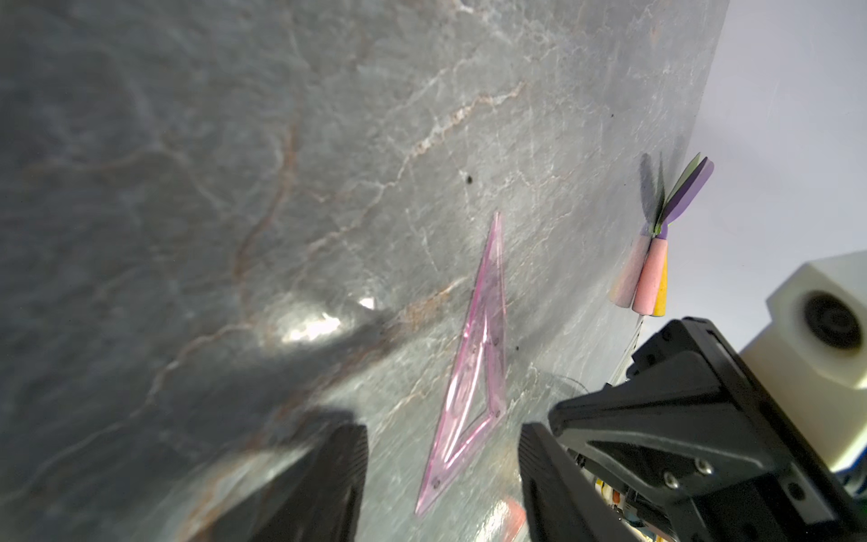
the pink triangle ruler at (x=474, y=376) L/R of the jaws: right
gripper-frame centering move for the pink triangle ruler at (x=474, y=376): right: 18 mm / down: 21 mm
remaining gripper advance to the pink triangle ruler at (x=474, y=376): 45 mm
